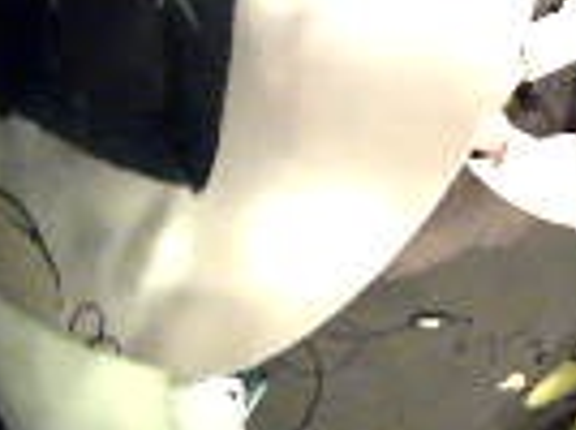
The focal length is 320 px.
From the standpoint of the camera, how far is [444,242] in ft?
1.605

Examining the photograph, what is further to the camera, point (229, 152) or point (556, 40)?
point (556, 40)

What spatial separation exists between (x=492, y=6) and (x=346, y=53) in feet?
0.426

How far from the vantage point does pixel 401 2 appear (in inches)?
7.80

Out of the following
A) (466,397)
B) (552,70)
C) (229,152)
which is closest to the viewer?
(229,152)

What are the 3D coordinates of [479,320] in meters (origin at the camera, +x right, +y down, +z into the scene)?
(0.842, 0.563, 1.412)

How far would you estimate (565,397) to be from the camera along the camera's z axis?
6.665ft

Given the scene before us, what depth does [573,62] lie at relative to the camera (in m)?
0.352

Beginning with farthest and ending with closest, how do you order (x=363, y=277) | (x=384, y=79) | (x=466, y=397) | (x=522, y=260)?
(x=466, y=397) → (x=522, y=260) → (x=363, y=277) → (x=384, y=79)

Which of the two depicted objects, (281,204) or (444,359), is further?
(444,359)

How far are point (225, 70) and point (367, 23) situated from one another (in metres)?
0.103

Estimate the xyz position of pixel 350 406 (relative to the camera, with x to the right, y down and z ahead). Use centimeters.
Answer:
(19.3, 95.4, 162.2)

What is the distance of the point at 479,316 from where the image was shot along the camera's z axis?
139.7 cm

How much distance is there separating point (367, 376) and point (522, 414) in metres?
1.622

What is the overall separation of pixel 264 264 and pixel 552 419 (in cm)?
347.2

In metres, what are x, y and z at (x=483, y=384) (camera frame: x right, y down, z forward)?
(0.991, 1.099, 1.685)

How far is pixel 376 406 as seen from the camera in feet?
5.384

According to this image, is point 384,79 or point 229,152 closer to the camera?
point 384,79

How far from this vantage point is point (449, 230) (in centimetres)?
47.9

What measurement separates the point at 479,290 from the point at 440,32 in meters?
1.419

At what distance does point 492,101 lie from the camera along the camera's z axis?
228 millimetres

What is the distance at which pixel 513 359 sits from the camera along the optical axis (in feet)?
5.293

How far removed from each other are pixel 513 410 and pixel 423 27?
2760 millimetres
